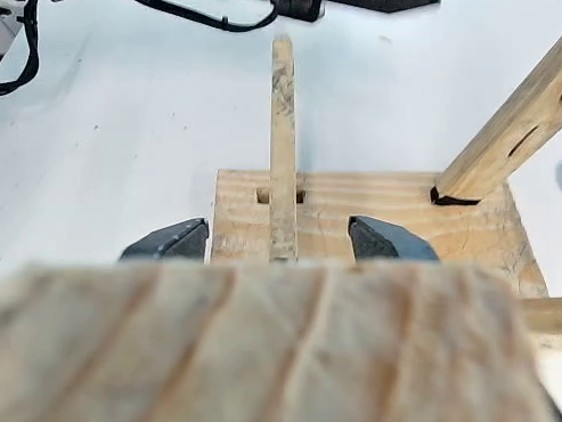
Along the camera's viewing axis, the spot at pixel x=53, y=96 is 324 mm out.
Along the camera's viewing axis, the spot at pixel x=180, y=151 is 300 mm out.
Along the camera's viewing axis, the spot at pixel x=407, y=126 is 320 mm out.
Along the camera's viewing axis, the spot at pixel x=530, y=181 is 296 mm out.
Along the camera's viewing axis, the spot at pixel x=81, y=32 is 365 mm out.
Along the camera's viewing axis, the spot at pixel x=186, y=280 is 65 mm out.
